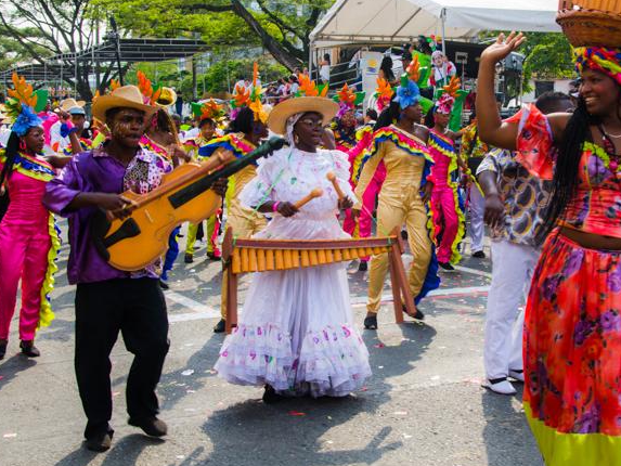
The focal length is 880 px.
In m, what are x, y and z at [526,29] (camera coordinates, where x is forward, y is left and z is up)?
(14.10, -3.46, 3.26)

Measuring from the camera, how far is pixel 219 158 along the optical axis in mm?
4681

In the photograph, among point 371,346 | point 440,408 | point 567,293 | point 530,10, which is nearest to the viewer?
point 567,293

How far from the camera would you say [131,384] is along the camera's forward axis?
5.25 m

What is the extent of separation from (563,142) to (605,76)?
334 mm

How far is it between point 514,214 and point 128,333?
2.67 meters

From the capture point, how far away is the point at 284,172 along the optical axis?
19.9ft

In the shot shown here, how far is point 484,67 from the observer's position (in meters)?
3.74

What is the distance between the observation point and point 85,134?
15550mm

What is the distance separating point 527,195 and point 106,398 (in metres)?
2.99

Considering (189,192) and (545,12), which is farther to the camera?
(545,12)

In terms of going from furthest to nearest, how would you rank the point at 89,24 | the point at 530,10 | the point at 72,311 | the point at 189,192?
the point at 89,24, the point at 530,10, the point at 72,311, the point at 189,192

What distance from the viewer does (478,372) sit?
656cm

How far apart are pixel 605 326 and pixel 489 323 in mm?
2310

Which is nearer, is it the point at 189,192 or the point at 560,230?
the point at 560,230

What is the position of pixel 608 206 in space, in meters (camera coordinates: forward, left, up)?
(3.83, -1.30, 0.12)

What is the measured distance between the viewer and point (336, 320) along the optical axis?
19.3 ft

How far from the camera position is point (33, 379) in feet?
22.1

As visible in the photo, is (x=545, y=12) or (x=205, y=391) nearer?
(x=205, y=391)

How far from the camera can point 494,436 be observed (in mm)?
5215

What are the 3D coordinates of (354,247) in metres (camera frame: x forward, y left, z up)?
(5.72, -0.29, -0.09)

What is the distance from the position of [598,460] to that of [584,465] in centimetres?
6

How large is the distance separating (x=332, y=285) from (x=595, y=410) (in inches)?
98.9
